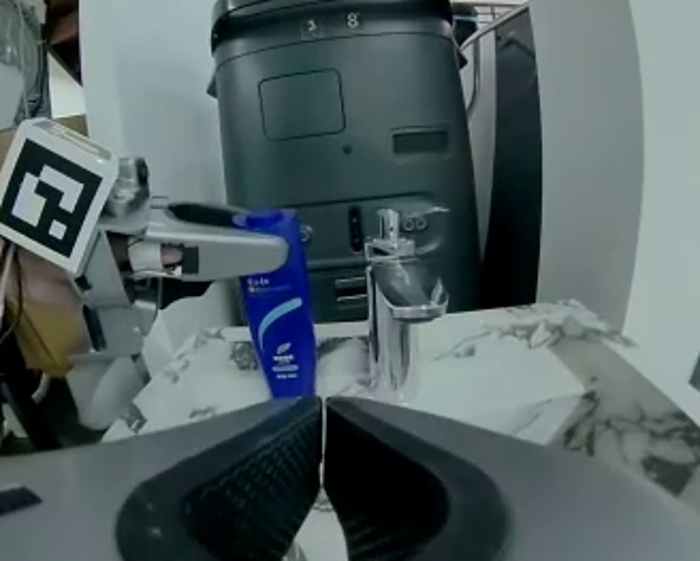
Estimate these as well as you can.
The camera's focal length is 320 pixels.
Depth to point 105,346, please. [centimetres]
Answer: 19.3 cm
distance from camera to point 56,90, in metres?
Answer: 1.410 m
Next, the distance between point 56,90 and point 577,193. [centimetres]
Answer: 271.6 cm
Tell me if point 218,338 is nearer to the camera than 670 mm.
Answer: yes
